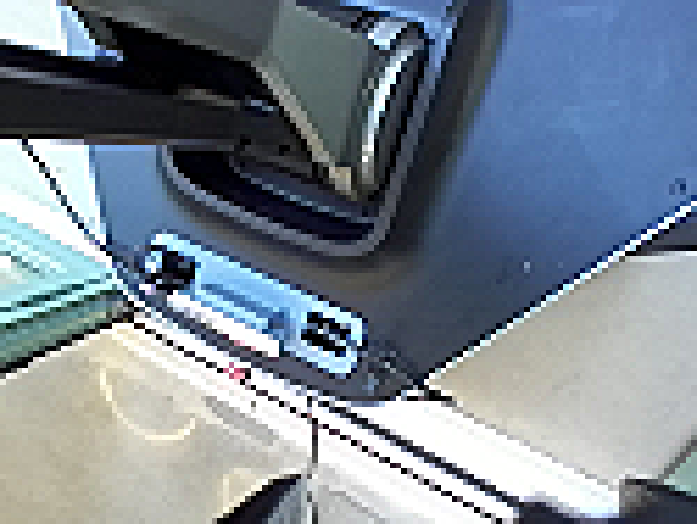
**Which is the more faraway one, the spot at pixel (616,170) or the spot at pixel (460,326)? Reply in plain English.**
Looks like the spot at pixel (460,326).

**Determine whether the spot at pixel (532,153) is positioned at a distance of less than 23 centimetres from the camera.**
No.

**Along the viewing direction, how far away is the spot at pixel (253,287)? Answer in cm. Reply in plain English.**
49.4 centimetres from the camera.

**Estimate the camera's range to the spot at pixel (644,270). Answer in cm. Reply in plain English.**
Close to 59.0 centimetres.

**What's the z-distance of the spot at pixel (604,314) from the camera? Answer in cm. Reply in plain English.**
61.7 centimetres or so.

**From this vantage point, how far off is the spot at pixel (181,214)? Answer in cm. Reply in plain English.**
The camera is 51.6 centimetres from the spot at pixel (181,214).

